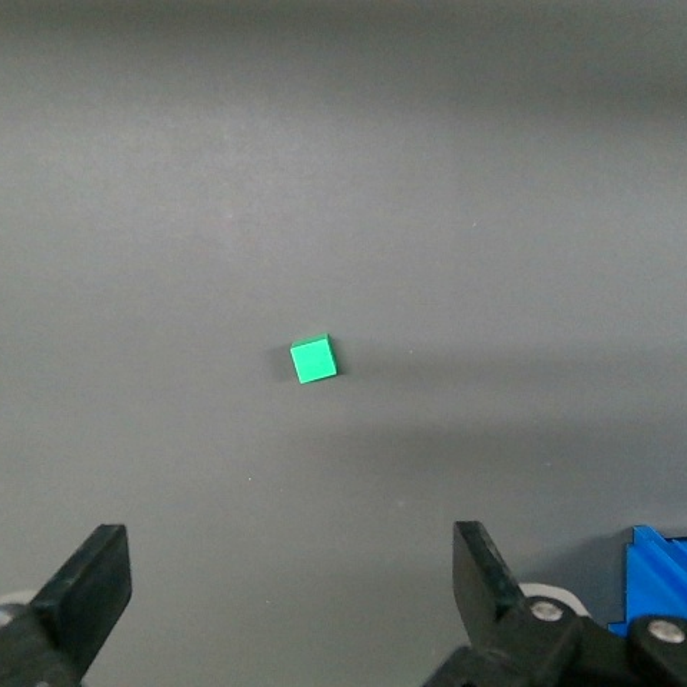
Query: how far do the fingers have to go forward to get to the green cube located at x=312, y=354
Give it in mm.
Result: 357 millimetres.
